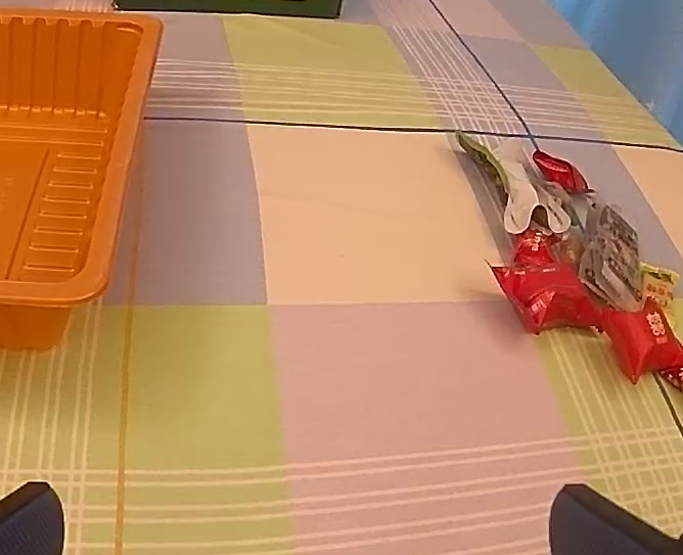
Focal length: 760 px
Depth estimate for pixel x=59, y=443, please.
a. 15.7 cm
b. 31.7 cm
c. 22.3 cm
b
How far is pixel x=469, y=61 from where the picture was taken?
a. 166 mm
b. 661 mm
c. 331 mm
b
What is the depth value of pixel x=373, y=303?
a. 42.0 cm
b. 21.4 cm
a
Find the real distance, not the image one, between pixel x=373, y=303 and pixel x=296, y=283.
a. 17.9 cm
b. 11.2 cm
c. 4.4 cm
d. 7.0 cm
c
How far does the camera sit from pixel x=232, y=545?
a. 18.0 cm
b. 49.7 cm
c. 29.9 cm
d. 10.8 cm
c
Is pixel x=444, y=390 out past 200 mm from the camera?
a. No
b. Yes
b
